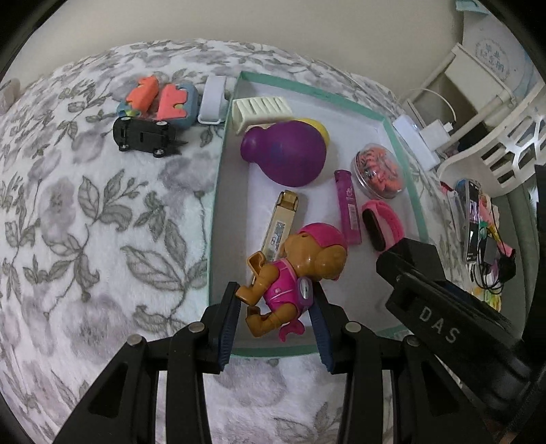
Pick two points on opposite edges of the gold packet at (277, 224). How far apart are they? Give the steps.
Real size: about 1.6 cm
Opposite edges: (269, 222), (290, 229)
Size in the image = sqrt((290 - 269)^2 + (229 - 222)^2) = 22 px
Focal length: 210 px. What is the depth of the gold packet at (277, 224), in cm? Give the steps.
Distance = focal length * real size / size in the image = 210 * 1.6 / 22 = 15.3 cm
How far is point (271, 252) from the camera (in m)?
0.147
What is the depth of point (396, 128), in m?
0.314
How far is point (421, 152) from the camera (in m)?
0.293
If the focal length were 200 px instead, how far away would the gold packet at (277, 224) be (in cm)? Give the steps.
Distance = focal length * real size / size in the image = 200 * 1.6 / 22 = 14.5 cm
